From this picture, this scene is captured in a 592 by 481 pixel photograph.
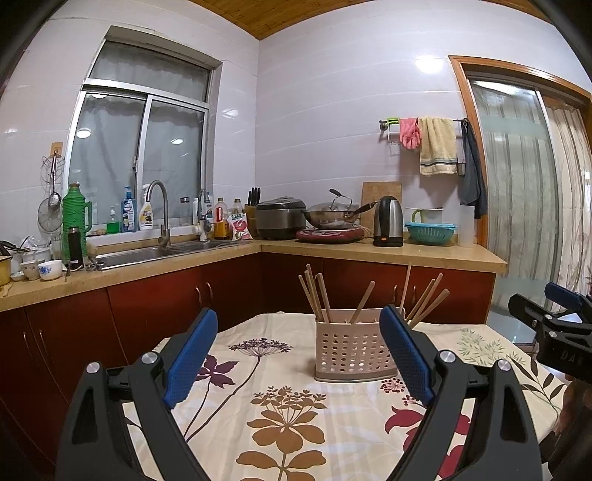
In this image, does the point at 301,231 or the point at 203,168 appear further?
the point at 203,168

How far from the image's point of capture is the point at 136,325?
24.52 inches

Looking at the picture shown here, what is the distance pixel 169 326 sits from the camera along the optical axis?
0.737 metres

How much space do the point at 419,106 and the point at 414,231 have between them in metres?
0.853

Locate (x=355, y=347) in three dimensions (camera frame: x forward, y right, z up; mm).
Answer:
(396, 111, -189)

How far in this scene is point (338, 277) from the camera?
3.143ft

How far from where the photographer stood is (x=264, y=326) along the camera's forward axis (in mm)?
710

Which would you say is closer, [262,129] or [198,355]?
[198,355]

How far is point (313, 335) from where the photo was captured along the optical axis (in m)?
0.639

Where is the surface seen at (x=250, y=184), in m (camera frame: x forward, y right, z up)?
(1.849, -0.402, 0.548)

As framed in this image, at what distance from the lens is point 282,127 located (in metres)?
1.679

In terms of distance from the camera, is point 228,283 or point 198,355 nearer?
point 198,355

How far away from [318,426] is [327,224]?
99.2cm

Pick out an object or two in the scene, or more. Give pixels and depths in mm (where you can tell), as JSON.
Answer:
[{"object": "flowered tablecloth", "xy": [288, 414], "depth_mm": 326}, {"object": "sink", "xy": [148, 254]}, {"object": "beige perforated utensil holder", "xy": [352, 350], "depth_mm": 397}]

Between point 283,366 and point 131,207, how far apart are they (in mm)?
1189

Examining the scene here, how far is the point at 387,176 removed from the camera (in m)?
1.307

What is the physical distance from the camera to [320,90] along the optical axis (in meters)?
1.445

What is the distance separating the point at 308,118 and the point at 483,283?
62.25 inches
